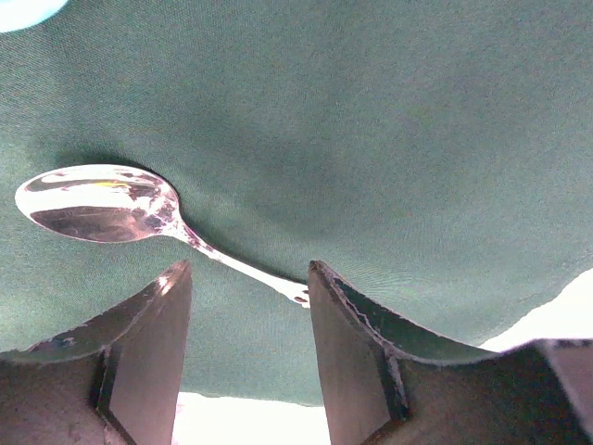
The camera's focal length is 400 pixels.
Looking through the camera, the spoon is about 129 millimeters away.
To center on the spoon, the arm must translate left.
